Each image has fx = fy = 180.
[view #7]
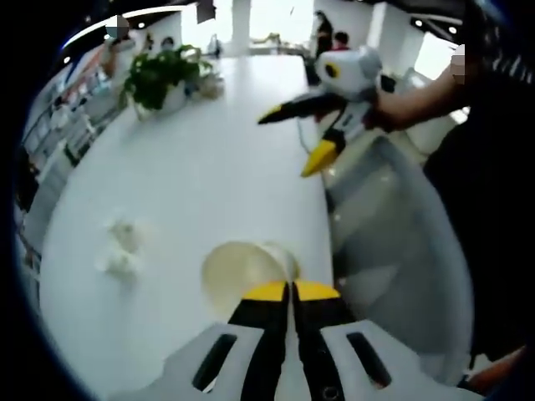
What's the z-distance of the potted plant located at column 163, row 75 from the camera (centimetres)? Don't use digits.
thirty-eight centimetres
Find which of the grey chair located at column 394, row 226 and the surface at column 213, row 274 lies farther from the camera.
the grey chair located at column 394, row 226
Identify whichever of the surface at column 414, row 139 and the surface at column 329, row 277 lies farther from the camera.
the surface at column 414, row 139
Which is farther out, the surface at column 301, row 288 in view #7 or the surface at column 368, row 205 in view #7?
the surface at column 368, row 205 in view #7
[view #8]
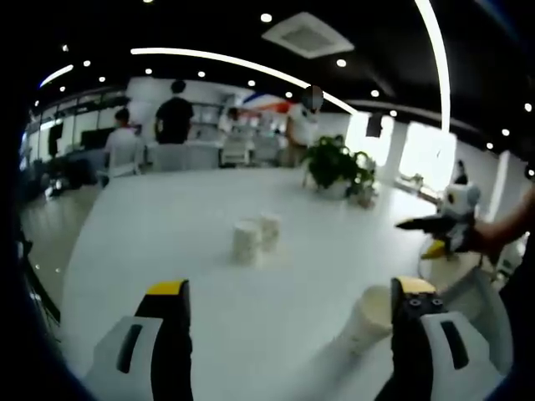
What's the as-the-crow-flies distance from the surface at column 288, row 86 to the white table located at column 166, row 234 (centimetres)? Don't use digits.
six hundred fourteen centimetres
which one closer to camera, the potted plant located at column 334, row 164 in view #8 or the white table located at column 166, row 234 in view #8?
the white table
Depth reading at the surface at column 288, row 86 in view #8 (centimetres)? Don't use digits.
four hundred ninety-eight centimetres
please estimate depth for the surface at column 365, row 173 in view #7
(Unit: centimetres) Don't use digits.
twenty-eight centimetres
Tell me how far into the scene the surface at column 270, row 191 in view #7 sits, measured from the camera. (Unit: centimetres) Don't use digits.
thirty-four centimetres
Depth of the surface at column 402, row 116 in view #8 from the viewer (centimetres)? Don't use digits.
three hundred eighty-seven centimetres
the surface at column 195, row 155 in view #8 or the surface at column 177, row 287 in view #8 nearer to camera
the surface at column 177, row 287 in view #8
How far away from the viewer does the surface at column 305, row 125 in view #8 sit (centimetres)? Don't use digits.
one hundred fifty-five centimetres
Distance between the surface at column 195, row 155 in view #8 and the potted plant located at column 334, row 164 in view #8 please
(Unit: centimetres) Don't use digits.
eighty-two centimetres
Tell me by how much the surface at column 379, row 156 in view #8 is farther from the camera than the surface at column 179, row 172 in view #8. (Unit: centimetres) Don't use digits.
three hundred seventy centimetres
